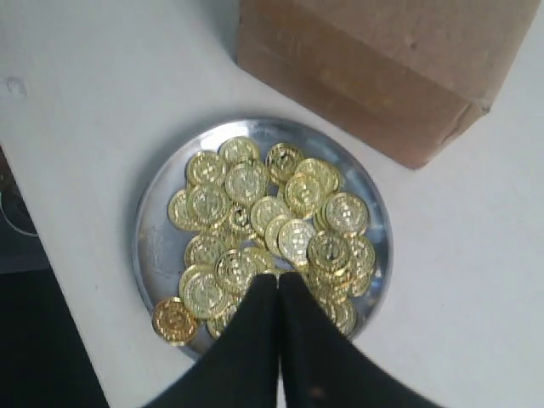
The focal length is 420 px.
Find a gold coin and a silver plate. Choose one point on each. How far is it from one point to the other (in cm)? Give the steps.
Gold coin: at (174, 323), depth ≈ 30.2 cm
Silver plate: at (159, 246), depth ≈ 32.9 cm
Gap across the image ≈ 5.5 cm
Depth gap = 32.9 − 30.2 = 2.7 cm
Total distance = √(gap across the image² + depth gap²) = √(5.5² + 2.7²) = 6.1 cm
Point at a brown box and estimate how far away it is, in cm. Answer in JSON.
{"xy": [405, 72], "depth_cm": 29.1}
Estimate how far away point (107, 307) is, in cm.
31.3
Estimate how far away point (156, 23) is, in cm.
40.4
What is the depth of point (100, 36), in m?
0.39
